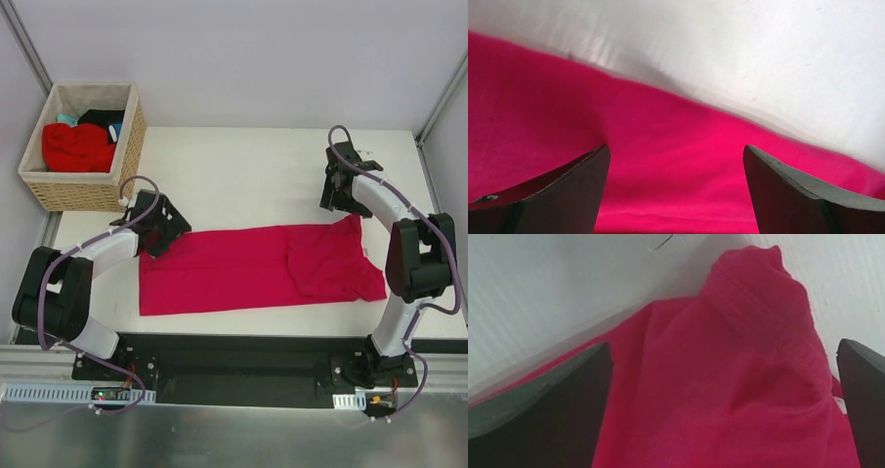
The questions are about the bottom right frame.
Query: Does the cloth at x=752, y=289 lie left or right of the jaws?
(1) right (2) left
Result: 1
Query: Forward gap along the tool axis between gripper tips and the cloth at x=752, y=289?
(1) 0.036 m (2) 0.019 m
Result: 1
